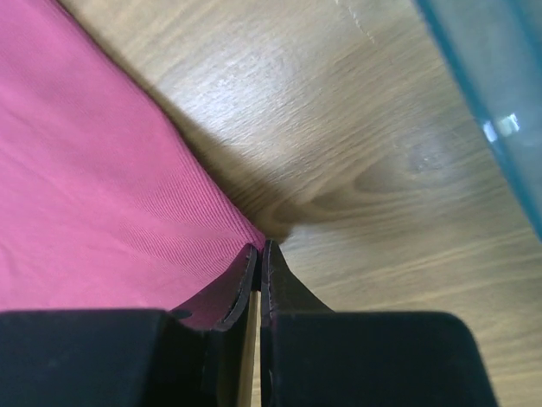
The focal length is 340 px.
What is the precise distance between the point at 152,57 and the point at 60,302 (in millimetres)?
185

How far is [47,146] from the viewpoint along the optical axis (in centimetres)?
17.5

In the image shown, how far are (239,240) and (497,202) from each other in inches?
4.31

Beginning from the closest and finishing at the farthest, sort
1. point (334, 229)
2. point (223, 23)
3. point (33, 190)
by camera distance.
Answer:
point (223, 23) → point (334, 229) → point (33, 190)

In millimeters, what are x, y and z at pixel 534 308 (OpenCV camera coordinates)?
(117, 47, 149)

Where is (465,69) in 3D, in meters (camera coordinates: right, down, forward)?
(0.069, -0.048, 0.120)

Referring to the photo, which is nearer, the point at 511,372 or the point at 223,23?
the point at 223,23

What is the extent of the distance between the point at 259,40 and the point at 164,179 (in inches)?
2.90

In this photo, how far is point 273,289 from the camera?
91mm

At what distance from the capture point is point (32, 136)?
0.578ft

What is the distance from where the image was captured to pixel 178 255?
17.7 centimetres

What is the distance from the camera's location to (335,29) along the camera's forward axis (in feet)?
0.41

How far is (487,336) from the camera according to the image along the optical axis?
0.16 metres

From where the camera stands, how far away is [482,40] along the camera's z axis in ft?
0.38

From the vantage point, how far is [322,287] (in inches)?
6.86

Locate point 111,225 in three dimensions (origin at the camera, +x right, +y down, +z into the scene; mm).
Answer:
(-86, 12, 184)

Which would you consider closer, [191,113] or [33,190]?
[191,113]

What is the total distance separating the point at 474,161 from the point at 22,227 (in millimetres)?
250

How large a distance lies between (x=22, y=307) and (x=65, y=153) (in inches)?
5.93

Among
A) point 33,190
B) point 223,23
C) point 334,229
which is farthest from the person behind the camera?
point 33,190

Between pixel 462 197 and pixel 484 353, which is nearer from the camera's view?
pixel 462 197

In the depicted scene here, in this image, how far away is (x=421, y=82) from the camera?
12.6cm

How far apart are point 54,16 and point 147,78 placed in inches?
1.86
